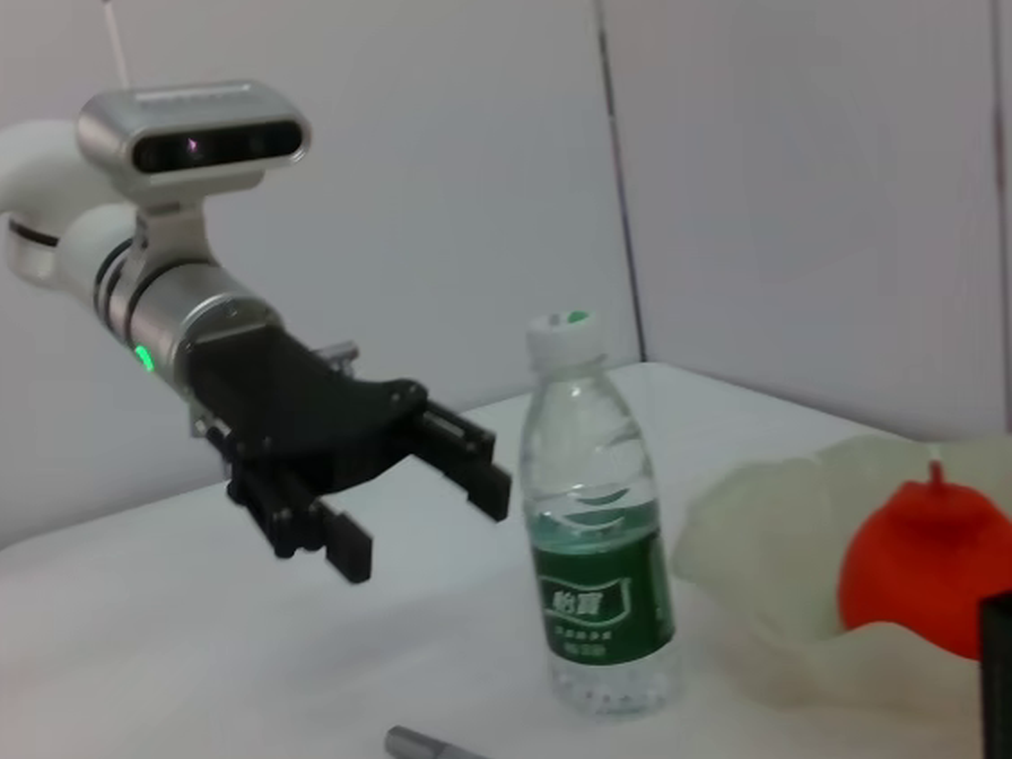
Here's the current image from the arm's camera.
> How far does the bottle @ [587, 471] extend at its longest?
17.9 cm
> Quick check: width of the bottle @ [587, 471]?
5.6 cm
